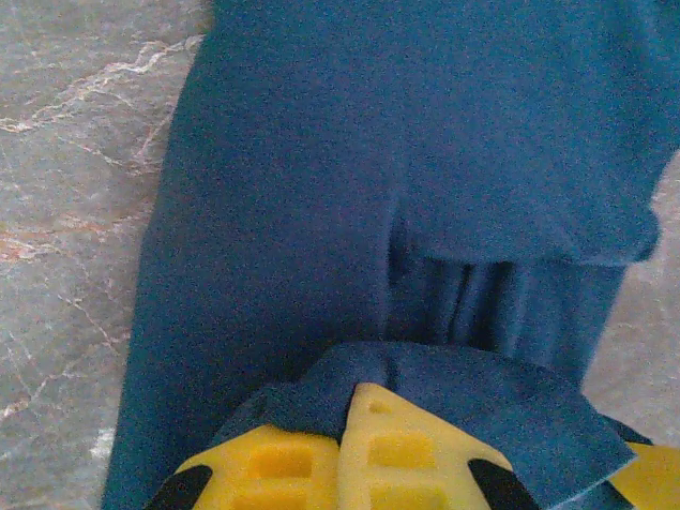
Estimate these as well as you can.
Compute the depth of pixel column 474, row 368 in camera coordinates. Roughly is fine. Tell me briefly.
12 centimeters.
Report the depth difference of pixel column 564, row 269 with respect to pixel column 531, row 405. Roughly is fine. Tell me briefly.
Roughly 7 centimeters farther from the camera.
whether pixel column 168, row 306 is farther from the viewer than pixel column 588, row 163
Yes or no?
No.
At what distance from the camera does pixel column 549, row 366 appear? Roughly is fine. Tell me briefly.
That's 20 centimeters.
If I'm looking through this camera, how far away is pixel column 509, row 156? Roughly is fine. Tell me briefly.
15 centimeters, roughly.
